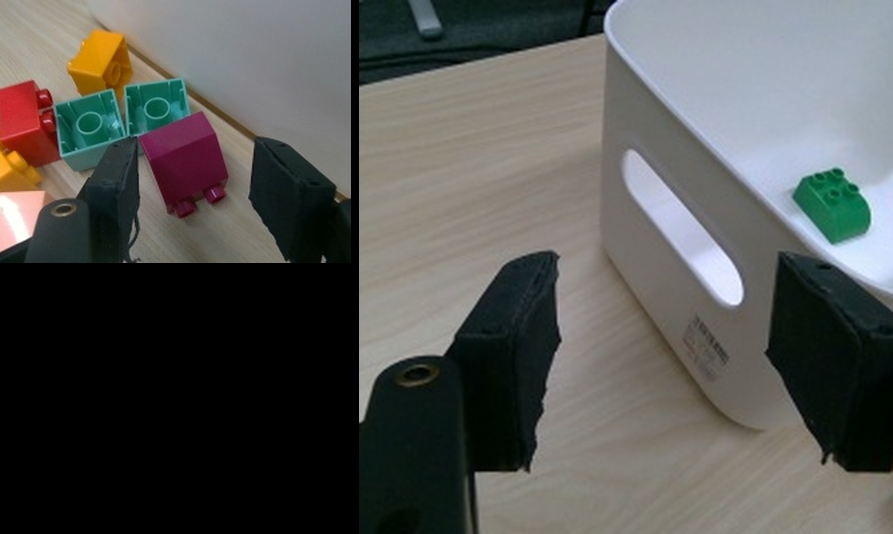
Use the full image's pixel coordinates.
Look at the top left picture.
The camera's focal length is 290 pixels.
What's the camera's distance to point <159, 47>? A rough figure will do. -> About 16 cm.
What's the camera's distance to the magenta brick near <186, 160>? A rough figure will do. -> About 12 cm.
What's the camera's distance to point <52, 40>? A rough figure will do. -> About 20 cm.
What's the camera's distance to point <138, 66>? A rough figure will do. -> About 19 cm.
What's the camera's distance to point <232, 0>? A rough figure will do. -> About 10 cm.
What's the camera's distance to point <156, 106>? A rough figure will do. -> About 15 cm.
